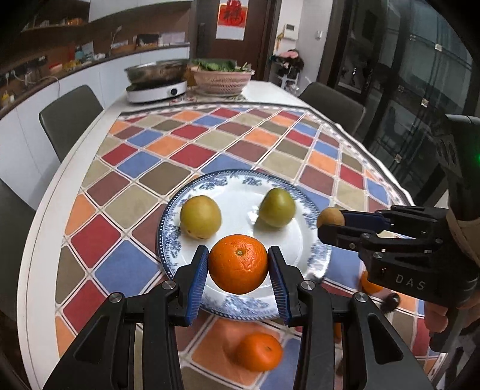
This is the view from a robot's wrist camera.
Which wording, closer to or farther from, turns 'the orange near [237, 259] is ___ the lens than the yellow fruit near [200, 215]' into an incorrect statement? farther from
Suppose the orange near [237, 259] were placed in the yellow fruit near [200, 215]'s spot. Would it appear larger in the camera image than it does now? no
